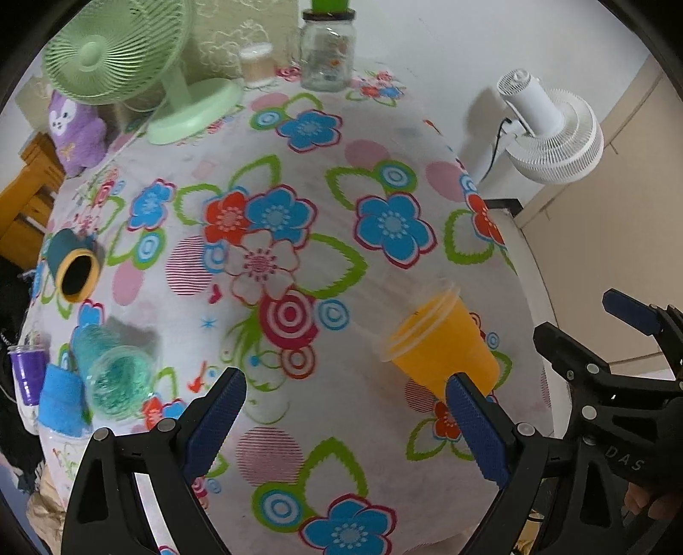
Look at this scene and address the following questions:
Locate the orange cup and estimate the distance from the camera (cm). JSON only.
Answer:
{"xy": [444, 346], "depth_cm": 15.6}

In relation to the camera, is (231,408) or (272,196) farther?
(272,196)

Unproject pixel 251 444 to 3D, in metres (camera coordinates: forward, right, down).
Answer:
(0.183, -0.077, 0.122)

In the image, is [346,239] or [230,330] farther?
[346,239]

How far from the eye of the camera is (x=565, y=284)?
900mm

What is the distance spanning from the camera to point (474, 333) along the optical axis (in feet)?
0.539

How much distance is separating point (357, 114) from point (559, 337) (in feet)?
1.135

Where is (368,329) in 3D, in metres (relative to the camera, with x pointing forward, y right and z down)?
(0.215, 0.020, 0.026)

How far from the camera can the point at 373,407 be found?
0.648ft

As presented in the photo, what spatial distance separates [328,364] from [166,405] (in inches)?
6.24

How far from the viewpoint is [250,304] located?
21.6 centimetres

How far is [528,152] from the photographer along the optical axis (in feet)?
1.374

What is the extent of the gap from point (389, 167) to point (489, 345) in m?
0.214

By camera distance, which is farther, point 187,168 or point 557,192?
point 557,192

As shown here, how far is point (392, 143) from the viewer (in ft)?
0.919

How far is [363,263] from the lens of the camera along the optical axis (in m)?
0.231

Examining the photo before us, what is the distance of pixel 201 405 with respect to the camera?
0.082 m

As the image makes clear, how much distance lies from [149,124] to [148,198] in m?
0.175
